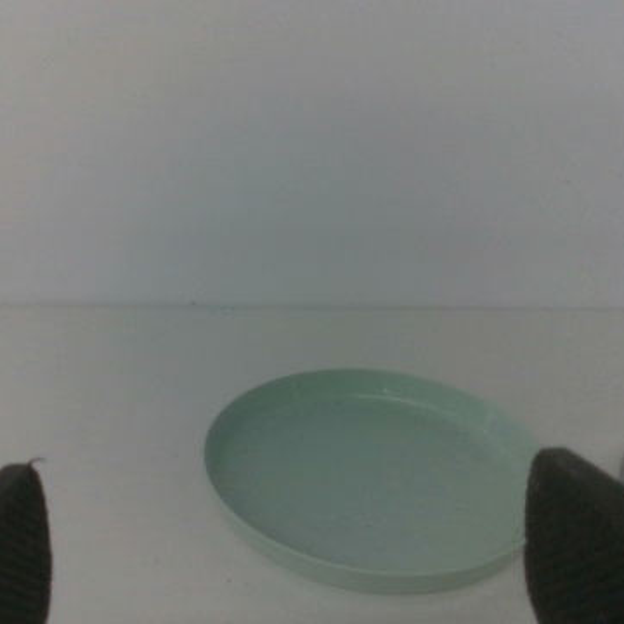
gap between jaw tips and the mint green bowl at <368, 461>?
about 33.9 cm
